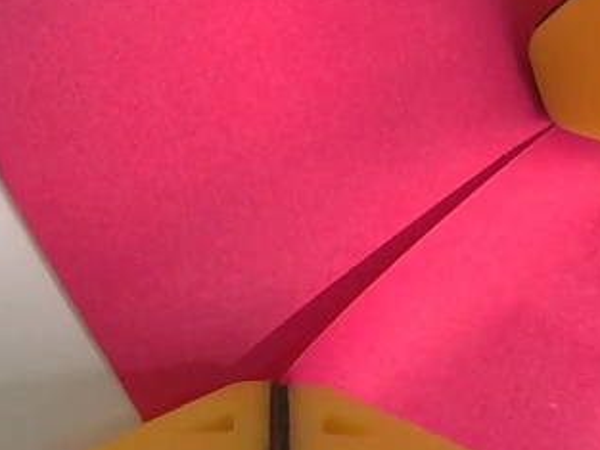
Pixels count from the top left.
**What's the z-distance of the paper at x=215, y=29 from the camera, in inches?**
4.0

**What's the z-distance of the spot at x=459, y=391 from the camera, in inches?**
4.2

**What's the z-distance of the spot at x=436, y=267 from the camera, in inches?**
4.3

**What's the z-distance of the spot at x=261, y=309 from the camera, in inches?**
4.0

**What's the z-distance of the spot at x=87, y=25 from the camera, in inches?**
3.8

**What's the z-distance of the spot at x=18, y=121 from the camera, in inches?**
3.6

